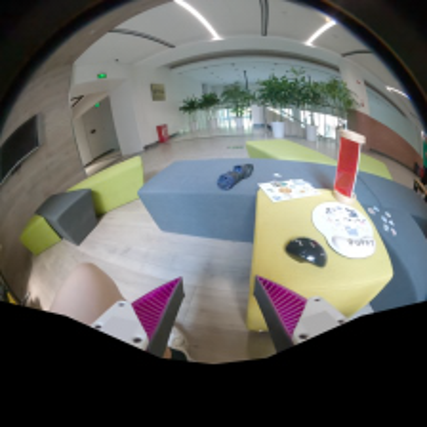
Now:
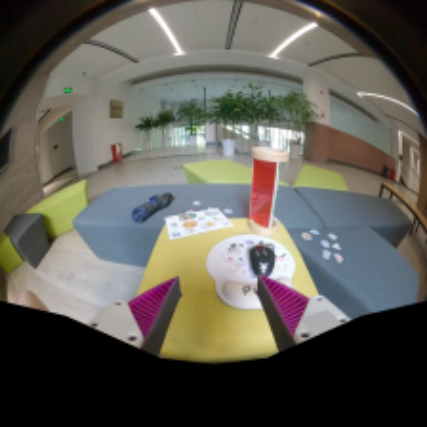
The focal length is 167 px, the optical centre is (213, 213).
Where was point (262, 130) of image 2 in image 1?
[308, 115]
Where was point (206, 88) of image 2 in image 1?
[247, 72]
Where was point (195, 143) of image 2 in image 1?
[242, 125]
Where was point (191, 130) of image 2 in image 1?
[237, 112]
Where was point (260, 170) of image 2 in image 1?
[346, 148]
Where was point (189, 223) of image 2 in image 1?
[284, 190]
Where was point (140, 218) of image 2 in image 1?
[228, 184]
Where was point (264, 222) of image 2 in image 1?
[347, 192]
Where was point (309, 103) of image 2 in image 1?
[350, 92]
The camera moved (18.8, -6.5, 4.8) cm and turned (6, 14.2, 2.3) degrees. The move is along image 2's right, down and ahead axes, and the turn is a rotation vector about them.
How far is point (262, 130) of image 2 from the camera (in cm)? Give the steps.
In image 1: (308, 115)
Lens distortion: too large to triangulate
Depth ~ 471.6 cm
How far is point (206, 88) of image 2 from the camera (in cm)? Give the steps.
In image 1: (247, 72)
Lens distortion: too large to triangulate
Depth ~ 562.1 cm
